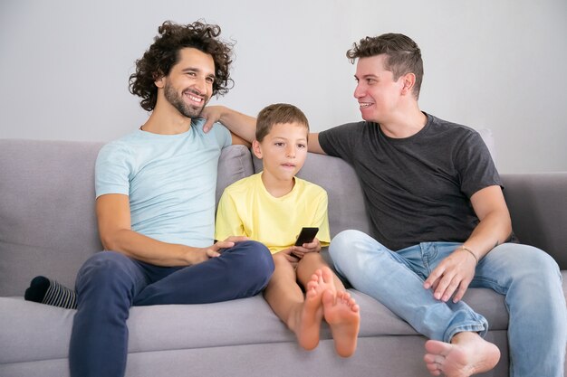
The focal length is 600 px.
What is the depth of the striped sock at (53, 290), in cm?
155.3
